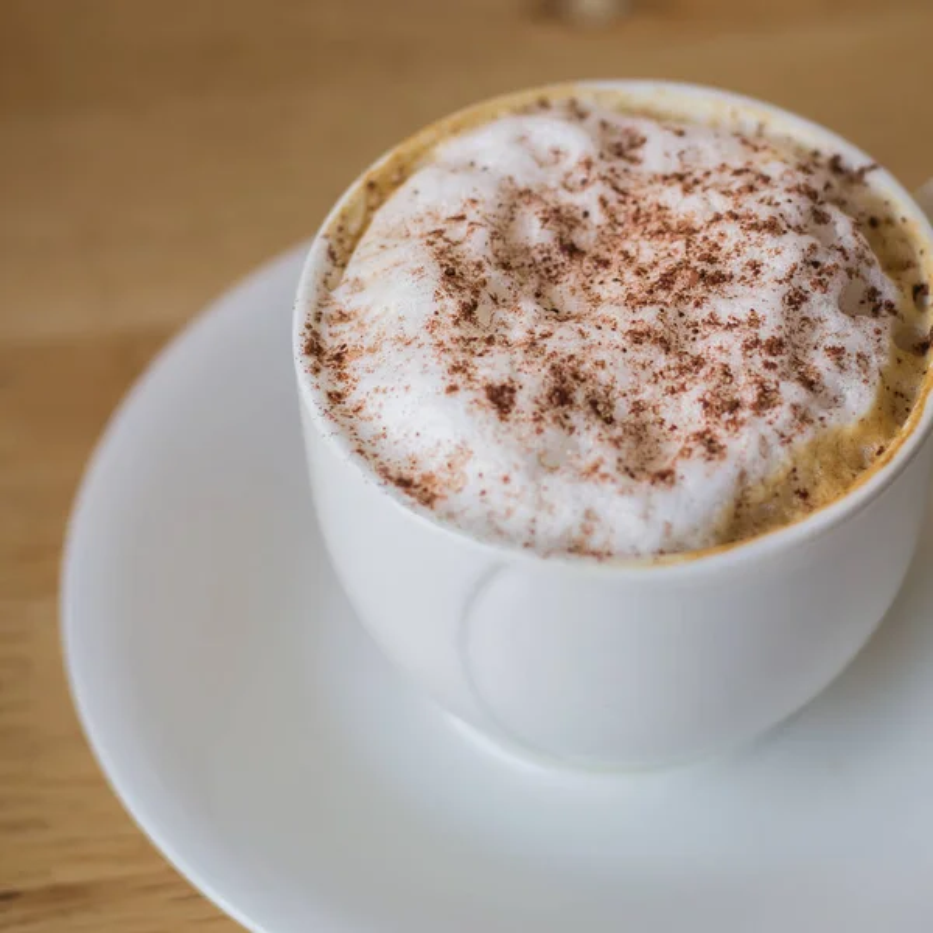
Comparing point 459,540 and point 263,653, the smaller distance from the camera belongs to point 459,540.
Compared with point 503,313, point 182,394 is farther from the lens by 5.9 centimeters.
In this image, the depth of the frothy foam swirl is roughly 27.6 centimeters.
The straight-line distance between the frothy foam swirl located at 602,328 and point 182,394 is 8.9 centimeters.
